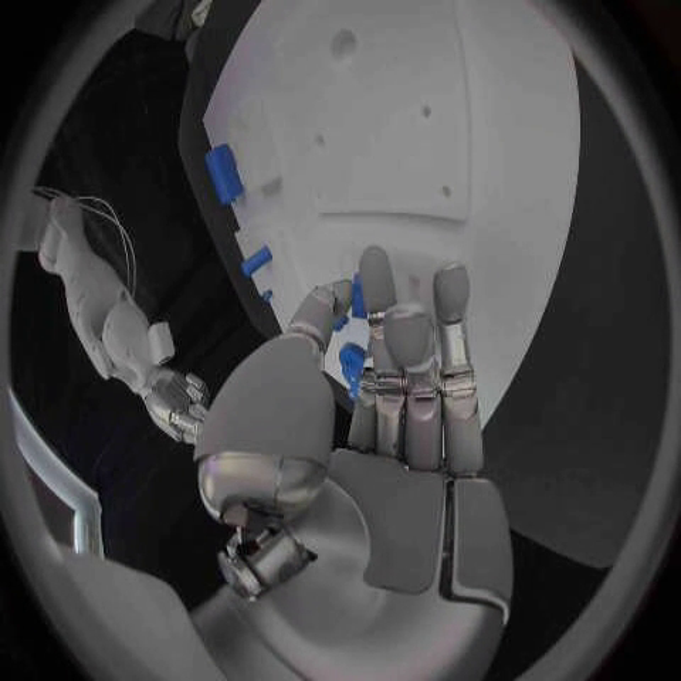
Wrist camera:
Of point (355,250) and point (458,237), nearest the camera position is point (458,237).
The depth of point (346,156) is 0.093 meters.
From the viewpoint of this photo, point (457,195) is 0.069 meters away.
